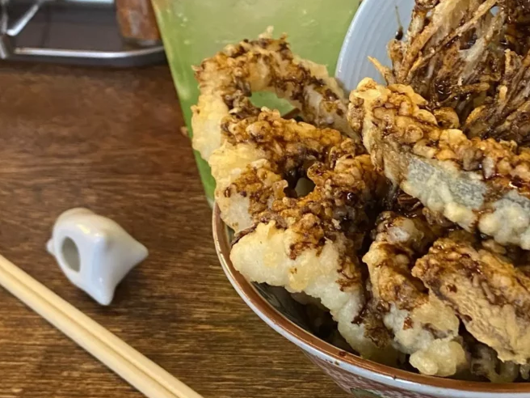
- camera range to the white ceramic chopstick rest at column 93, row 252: 42.0 centimetres
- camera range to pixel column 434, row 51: 33.9 centimetres
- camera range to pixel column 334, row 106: 38.0 centimetres
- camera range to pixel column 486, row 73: 34.1 centimetres
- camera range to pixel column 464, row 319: 31.2 centimetres
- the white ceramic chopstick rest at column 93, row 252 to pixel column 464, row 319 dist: 15.8 centimetres
